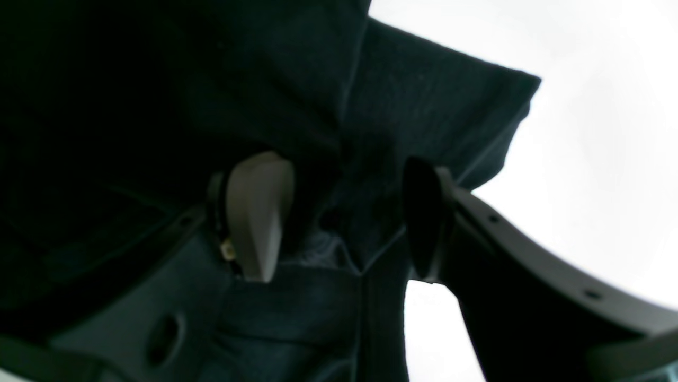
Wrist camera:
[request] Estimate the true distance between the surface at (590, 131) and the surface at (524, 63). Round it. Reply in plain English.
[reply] The distance from the surface at (590, 131) to the surface at (524, 63) is 6 cm.
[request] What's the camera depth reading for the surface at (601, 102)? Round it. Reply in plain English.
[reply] Along the camera's viewing axis, the surface at (601, 102) is 17 cm out.
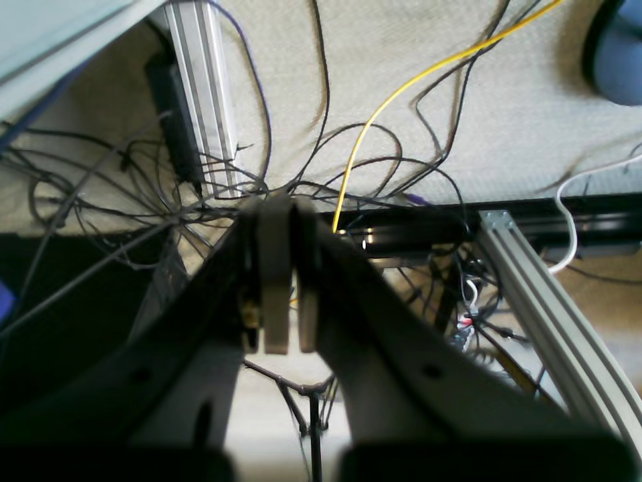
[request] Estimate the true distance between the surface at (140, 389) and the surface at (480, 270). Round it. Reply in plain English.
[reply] The distance from the surface at (140, 389) to the surface at (480, 270) is 72 cm.
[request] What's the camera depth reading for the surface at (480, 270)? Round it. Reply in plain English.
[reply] Along the camera's viewing axis, the surface at (480, 270) is 70 cm out.
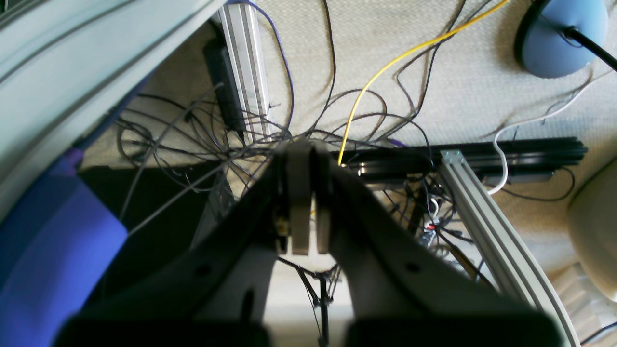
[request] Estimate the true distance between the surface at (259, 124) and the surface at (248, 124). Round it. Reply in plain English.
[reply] The distance from the surface at (259, 124) to the surface at (248, 124) is 3 cm.
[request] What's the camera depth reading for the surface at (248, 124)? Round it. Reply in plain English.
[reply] Along the camera's viewing axis, the surface at (248, 124) is 63 cm out.
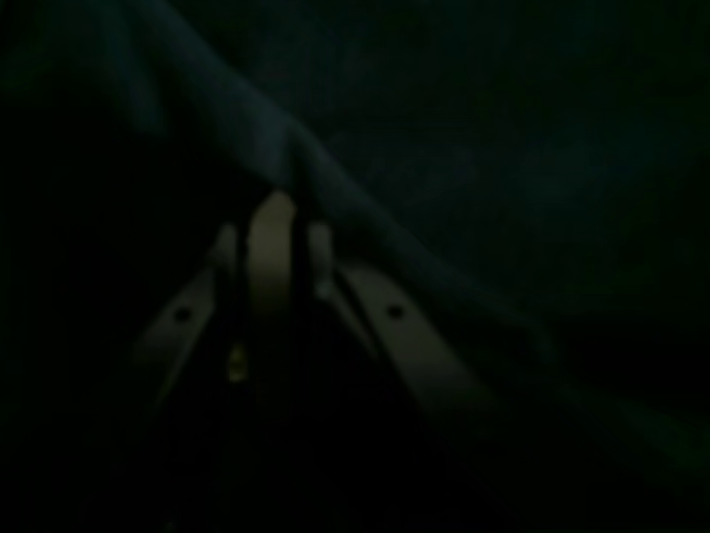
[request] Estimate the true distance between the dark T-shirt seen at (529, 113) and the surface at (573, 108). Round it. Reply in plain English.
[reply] The distance from the dark T-shirt seen at (529, 113) to the surface at (573, 108) is 1 cm.
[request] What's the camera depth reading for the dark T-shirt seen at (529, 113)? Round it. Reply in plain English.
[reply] Along the camera's viewing axis, the dark T-shirt seen at (529, 113) is 12 cm out.
